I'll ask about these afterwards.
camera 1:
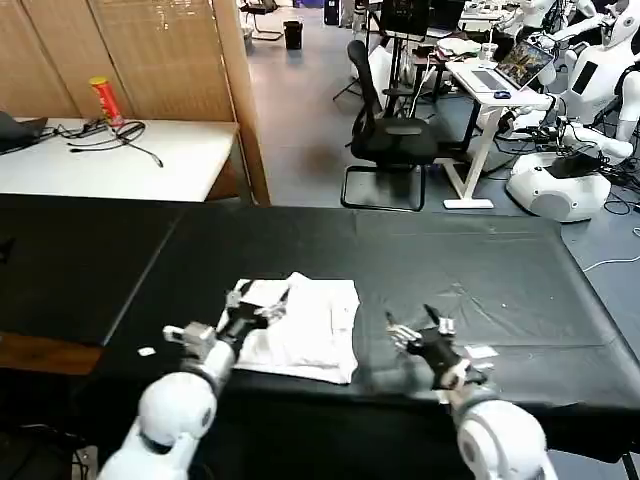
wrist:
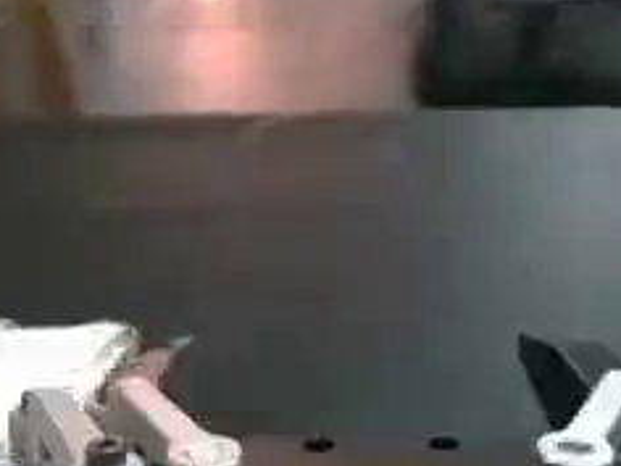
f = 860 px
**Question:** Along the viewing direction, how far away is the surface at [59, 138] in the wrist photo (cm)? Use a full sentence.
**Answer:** The camera sees the surface at [59, 138] in the wrist photo at a depth of 70.0 cm.

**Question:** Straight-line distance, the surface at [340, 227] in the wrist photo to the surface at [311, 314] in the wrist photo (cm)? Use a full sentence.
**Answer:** The distance separating the surface at [340, 227] in the wrist photo and the surface at [311, 314] in the wrist photo is roughly 8.8 cm.

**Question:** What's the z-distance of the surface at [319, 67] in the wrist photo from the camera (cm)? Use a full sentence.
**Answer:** From the lens, the surface at [319, 67] in the wrist photo is about 328.8 cm away.

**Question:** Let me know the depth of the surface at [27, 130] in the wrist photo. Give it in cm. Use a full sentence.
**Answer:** Seen from the camera, the surface at [27, 130] in the wrist photo lies at a depth of 72.6 cm.

